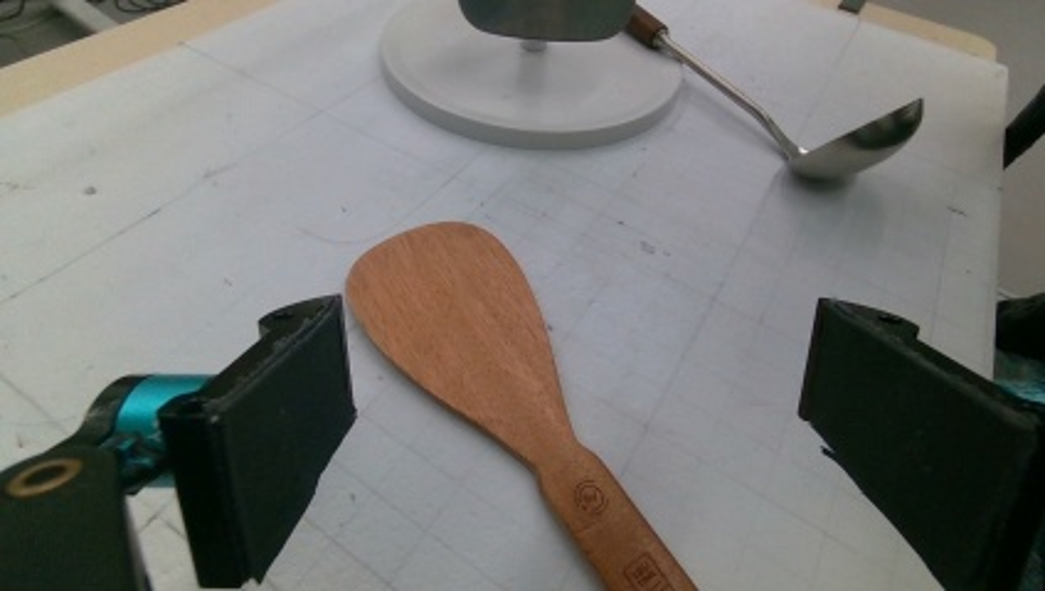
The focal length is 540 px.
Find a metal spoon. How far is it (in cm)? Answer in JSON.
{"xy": [873, 141], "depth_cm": 28.0}
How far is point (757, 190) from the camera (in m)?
0.310
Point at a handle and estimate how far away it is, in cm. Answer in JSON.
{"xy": [632, 560], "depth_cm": 17.3}
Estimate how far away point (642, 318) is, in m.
0.246
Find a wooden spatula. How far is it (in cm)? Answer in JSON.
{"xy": [439, 296], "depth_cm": 23.5}
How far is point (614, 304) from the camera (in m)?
0.250
